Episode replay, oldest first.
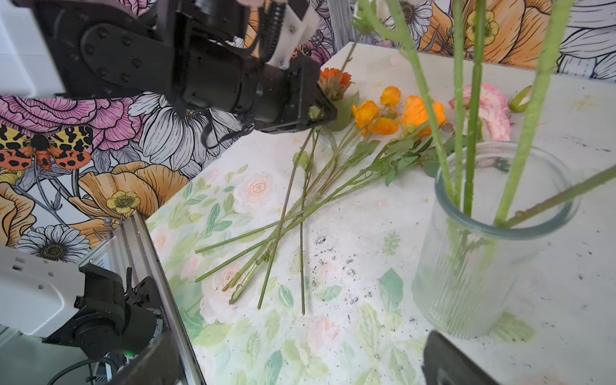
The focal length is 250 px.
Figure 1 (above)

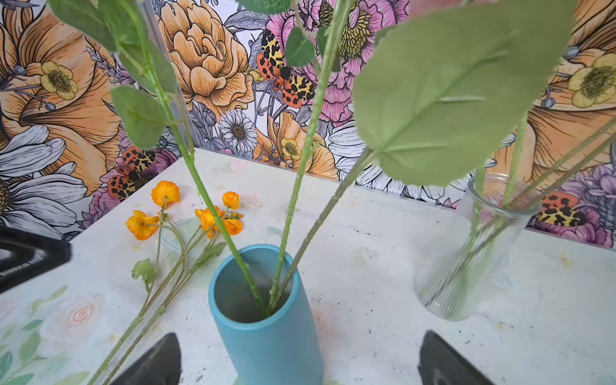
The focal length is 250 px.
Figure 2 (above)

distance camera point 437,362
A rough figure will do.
Roughly 8cm from the viewpoint.
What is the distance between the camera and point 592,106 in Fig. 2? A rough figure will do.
It's 39cm away.
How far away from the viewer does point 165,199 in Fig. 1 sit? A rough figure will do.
63cm, roughly.
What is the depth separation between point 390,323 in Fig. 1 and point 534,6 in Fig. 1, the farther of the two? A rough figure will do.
Something like 13cm.
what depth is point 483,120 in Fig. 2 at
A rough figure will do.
9cm.
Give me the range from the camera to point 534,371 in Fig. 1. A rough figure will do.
Maybe 24cm.
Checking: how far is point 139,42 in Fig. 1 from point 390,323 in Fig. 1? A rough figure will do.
Somewhere around 36cm.
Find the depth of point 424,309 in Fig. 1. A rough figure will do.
About 28cm from the camera.
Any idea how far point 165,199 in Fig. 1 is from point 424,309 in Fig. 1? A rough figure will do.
About 63cm, straight-line.
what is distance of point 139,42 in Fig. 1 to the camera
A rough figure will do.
18cm from the camera.
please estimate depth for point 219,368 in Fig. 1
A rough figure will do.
About 33cm.
